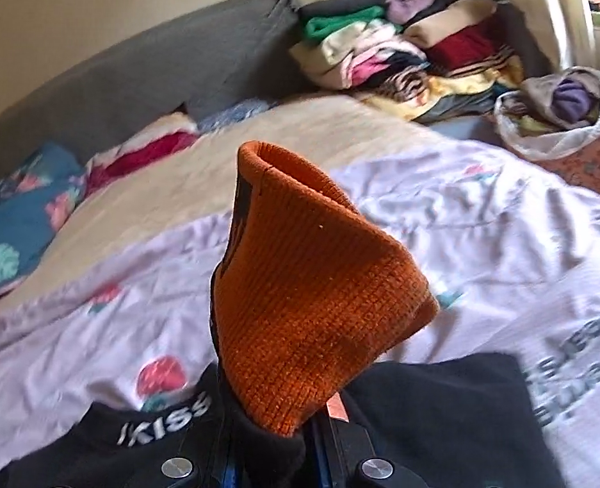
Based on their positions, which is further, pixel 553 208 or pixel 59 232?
pixel 59 232

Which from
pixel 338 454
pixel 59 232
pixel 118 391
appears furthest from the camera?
pixel 59 232

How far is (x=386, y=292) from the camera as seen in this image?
3.42 inches

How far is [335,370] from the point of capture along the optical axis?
0.088 m

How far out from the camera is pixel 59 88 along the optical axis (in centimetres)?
164.5

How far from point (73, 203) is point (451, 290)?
4.491 ft

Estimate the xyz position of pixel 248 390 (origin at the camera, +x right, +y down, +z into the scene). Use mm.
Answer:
(-12, 34, 88)

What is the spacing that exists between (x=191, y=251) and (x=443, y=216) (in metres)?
0.368

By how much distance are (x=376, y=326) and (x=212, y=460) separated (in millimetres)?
48

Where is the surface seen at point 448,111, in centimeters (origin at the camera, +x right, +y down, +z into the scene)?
(59.0, -53.6, 142.8)

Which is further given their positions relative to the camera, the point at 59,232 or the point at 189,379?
the point at 59,232

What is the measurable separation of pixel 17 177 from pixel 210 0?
1339 millimetres

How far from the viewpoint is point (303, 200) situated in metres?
0.091

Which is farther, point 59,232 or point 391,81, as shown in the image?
point 391,81

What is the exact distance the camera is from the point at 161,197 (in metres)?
0.996

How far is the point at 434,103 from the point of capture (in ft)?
4.581

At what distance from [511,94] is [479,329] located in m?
1.404

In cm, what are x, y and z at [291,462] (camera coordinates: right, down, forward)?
(-0.1, 5.2, 8.4)

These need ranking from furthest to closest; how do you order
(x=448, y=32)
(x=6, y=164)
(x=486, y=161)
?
(x=6, y=164), (x=448, y=32), (x=486, y=161)

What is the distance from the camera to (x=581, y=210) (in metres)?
0.377

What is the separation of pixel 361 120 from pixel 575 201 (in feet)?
2.283

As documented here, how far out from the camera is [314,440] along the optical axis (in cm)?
8.4

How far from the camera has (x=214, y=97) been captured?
5.888 ft
